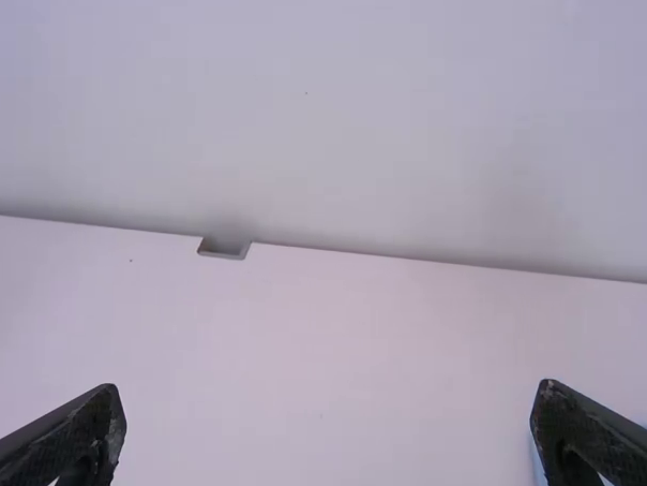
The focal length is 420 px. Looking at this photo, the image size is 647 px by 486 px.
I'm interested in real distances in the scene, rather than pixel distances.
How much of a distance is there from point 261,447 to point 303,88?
0.335 metres

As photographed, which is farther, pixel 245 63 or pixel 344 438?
pixel 245 63

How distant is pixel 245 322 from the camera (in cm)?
45.9

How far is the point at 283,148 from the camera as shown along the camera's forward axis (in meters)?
0.464

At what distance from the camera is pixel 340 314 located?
461mm

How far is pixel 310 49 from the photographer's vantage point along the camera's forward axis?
383mm

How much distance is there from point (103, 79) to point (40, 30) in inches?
2.66

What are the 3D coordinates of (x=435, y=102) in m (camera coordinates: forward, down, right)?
(0.395, -0.131, 0.105)

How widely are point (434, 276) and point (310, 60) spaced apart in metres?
0.272

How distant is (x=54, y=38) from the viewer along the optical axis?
423 millimetres

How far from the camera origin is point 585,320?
1.454 feet

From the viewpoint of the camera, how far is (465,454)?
355 mm

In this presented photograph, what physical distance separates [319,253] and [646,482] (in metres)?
0.468

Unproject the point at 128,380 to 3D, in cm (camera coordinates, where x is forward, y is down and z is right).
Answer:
(41.5, 13.7, -19.5)

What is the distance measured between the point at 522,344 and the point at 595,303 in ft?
0.357

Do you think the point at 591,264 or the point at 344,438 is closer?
the point at 344,438

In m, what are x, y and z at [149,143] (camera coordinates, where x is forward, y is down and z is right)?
(0.493, -0.116, -0.203)

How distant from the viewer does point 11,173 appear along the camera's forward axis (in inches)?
22.60

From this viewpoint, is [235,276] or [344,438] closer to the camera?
[344,438]

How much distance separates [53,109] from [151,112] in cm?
12.6

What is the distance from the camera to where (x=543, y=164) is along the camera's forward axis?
0.418 m

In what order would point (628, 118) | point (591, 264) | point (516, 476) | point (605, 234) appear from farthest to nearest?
point (591, 264) → point (605, 234) → point (628, 118) → point (516, 476)

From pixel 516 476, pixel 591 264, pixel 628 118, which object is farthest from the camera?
pixel 591 264
